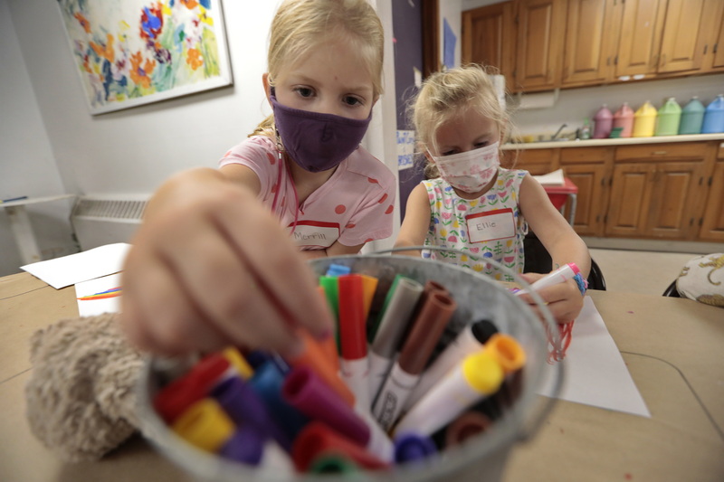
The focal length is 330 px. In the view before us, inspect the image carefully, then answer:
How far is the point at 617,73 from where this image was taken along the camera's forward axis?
242 centimetres

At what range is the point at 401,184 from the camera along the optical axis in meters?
1.45

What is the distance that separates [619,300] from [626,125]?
108 inches

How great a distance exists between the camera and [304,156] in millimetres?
609

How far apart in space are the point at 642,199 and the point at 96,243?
3.68 meters

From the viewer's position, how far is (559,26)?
8.06ft

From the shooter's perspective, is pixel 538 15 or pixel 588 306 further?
pixel 538 15

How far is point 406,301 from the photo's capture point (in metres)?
0.22

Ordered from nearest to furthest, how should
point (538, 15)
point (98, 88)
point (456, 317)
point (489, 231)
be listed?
point (456, 317) < point (489, 231) < point (98, 88) < point (538, 15)

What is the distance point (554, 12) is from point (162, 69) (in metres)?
2.67

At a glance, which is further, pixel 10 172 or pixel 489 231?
pixel 10 172

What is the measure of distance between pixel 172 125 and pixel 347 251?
123cm

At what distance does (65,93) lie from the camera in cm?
190

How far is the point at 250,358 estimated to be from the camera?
0.21m

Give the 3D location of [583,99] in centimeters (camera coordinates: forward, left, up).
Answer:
(271, -181, 116)

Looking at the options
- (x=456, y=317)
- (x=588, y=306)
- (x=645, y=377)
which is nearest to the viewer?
(x=456, y=317)

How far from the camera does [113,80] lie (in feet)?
5.29

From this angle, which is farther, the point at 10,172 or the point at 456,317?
the point at 10,172

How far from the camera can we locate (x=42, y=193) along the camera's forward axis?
7.02 ft

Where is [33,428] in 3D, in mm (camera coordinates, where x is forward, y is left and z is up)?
(287, 284, -162)

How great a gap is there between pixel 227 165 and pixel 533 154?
8.41 feet

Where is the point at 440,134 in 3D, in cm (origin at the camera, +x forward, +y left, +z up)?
(69, -16, 22)

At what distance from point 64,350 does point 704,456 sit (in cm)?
54
